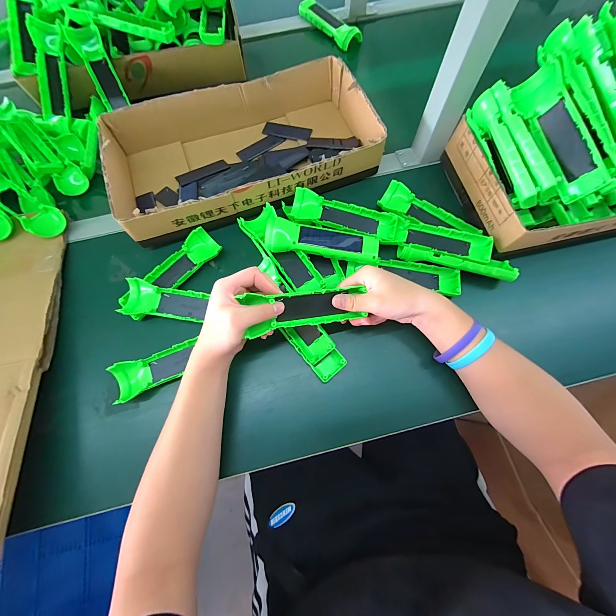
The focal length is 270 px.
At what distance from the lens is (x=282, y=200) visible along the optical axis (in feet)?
1.43

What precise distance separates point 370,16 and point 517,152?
0.59m

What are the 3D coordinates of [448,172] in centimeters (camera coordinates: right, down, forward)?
(24.0, -23.3, 46.7)

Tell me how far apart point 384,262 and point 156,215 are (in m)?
0.33

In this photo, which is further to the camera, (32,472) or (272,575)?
(272,575)

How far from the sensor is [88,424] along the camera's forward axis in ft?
1.23

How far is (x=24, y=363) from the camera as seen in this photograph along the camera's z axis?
1.175 ft

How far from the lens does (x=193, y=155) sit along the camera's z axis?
1.626 feet

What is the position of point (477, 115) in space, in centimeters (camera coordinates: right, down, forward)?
(23.9, -27.1, 38.3)

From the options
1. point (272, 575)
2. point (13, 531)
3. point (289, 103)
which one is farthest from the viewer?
point (289, 103)

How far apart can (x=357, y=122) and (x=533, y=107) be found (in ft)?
0.81

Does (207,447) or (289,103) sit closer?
(207,447)

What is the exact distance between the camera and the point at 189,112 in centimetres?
47.7

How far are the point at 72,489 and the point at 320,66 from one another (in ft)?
2.46

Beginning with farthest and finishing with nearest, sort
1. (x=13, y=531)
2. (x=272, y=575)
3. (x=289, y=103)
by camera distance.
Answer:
1. (x=289, y=103)
2. (x=272, y=575)
3. (x=13, y=531)

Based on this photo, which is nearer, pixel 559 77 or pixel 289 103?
pixel 559 77

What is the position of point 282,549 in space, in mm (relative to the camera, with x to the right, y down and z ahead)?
(-38, 356, 403)

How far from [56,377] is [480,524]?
26.86 inches

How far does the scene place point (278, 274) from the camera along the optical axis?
14.75 inches

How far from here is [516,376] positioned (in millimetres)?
319

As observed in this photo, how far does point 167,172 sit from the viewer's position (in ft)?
1.58

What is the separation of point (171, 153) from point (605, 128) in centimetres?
61.8

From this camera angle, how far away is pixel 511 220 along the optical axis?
14.26 inches
